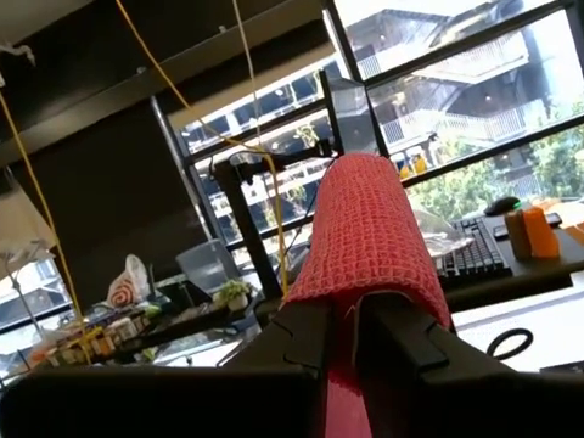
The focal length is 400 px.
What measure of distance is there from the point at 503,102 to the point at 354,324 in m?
3.370

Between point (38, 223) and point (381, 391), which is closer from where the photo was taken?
point (381, 391)

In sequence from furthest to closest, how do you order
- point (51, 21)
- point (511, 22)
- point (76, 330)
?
point (51, 21) > point (511, 22) > point (76, 330)

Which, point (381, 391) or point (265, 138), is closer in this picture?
point (381, 391)

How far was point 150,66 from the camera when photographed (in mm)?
3190

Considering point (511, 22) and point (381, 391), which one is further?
point (511, 22)

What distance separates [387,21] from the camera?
116.49 inches

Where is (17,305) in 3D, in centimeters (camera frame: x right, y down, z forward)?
(-261.6, 83.1, 371.6)

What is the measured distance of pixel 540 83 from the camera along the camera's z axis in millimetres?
2864

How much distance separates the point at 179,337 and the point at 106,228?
6.035ft

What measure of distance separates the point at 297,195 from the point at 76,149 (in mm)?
1989

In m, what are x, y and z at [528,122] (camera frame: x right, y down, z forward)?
(1.769, -0.722, 2.913)

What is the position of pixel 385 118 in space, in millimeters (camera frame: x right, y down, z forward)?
(737, -794, 3115)

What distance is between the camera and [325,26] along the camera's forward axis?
3.038m

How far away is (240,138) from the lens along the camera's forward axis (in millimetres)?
3298

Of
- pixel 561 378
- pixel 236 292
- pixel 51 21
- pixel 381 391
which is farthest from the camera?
pixel 51 21

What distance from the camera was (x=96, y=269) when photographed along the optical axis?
3482mm

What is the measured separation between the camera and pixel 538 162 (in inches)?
115.98

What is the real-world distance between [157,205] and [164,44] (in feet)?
4.274

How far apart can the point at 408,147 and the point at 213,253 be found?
5.834 feet

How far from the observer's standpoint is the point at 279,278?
1.082 metres

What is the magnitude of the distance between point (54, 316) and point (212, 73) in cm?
267.9

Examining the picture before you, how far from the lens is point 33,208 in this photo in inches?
140.63
